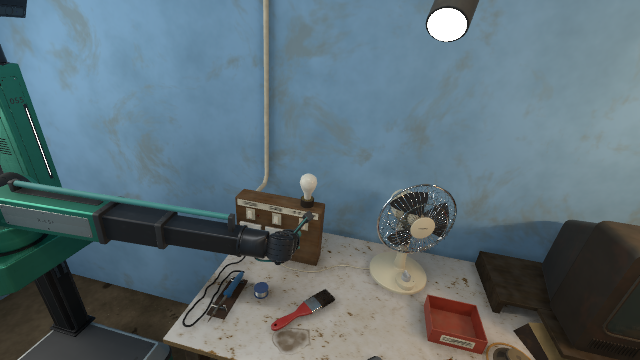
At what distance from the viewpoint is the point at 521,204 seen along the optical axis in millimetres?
1061

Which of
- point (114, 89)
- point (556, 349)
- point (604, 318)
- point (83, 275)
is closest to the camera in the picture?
point (604, 318)

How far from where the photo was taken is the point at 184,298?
174.9 cm

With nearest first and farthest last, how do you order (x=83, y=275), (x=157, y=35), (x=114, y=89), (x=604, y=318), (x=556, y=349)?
(x=604, y=318)
(x=556, y=349)
(x=157, y=35)
(x=114, y=89)
(x=83, y=275)

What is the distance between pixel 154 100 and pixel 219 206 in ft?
1.764

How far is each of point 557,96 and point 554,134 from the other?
0.123m

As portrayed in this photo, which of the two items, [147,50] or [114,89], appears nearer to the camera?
[147,50]

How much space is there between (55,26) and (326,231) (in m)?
1.412

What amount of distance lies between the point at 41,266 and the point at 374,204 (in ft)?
3.616

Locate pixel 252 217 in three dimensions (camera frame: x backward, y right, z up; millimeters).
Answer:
(-1059, -247, -137)

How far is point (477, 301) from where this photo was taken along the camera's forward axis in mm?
1000

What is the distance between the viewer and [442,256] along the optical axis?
3.942 ft

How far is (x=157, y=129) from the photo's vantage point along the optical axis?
1.282 metres

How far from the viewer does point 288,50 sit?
3.345 ft

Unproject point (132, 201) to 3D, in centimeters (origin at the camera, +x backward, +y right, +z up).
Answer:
(-73.6, -47.7, -5.5)

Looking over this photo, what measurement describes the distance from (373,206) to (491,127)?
0.510 metres

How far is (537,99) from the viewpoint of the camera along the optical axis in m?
0.913

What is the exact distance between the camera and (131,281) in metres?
1.797

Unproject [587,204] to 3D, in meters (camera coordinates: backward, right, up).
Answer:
(-1.010, 0.934, -0.086)

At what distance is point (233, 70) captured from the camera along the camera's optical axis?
109.4 cm

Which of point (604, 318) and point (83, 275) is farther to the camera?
point (83, 275)

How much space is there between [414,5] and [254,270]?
3.357 feet

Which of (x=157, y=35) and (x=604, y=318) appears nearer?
(x=604, y=318)
